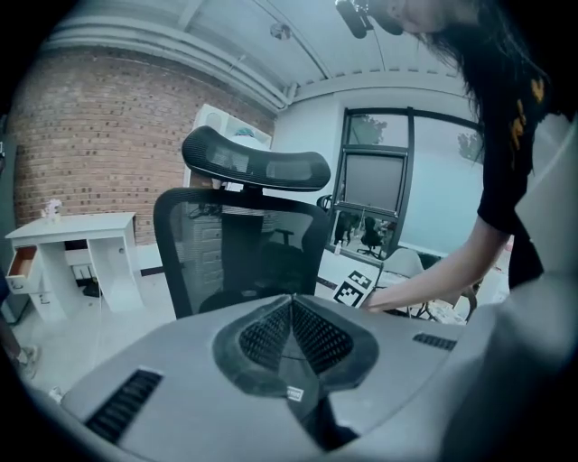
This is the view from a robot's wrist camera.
[request] Work out how far the spot at pixel (172, 242) is from the camera's viewpoint. (in centimeters) Number only.
[reply] 28.1
[request] Are the camera and the spot at pixel (218, 269) separated by more than 60cm? True or false?
[reply] false
[request] 300cm: is the spot at pixel (334, 128) farther than that from the camera? True or false?
[reply] false
[request] Would you say the spot at pixel (194, 124) is behind the spot at pixel (376, 132), depth-wise, from the camera's view? True or false?
[reply] false
[request] Estimate the camera's range to the spot at pixel (256, 273). (in centimeters) Number only.
[reply] 39.1
